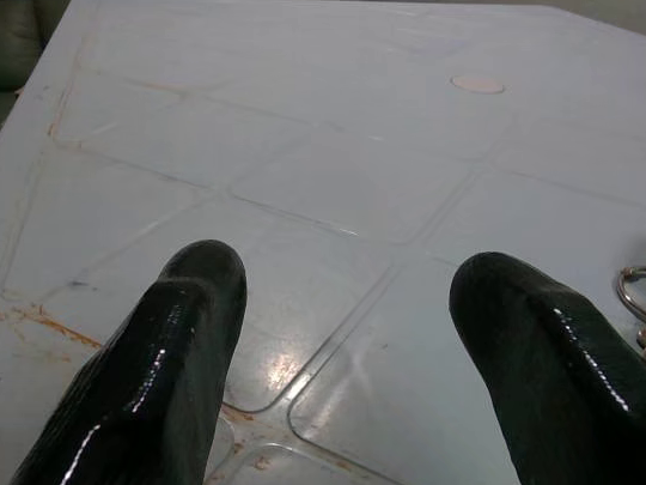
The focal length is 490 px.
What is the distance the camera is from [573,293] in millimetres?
78

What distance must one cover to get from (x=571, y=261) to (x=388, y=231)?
0.287ft

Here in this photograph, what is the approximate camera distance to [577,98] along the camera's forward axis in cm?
42.5

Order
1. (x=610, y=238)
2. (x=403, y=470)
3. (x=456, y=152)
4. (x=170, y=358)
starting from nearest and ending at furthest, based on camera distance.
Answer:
(x=170, y=358)
(x=403, y=470)
(x=610, y=238)
(x=456, y=152)

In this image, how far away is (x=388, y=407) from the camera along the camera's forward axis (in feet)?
0.530

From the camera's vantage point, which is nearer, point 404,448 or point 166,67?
point 404,448

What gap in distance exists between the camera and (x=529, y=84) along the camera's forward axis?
45.4cm

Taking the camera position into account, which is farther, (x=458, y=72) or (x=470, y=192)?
(x=458, y=72)

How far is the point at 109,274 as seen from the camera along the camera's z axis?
0.677 ft

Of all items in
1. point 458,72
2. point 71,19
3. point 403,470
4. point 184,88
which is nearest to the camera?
point 403,470

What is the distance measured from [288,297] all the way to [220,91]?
24.1 cm

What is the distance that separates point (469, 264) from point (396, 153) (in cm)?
21.9

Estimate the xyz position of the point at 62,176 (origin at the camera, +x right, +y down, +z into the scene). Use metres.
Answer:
(-0.145, -0.037, 0.268)

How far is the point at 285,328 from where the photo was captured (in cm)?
18.8

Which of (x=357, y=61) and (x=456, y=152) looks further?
(x=357, y=61)

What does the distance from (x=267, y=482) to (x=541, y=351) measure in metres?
0.098

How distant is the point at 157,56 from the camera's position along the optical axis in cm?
44.7

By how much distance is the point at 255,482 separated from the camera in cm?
14.0

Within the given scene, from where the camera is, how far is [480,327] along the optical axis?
0.310ft

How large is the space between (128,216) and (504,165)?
8.82 inches

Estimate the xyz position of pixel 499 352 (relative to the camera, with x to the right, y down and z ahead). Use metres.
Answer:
(0.031, 0.019, 0.086)

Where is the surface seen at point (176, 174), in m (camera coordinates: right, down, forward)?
(-0.084, -0.039, 0.277)

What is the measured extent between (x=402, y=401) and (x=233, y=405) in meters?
0.055
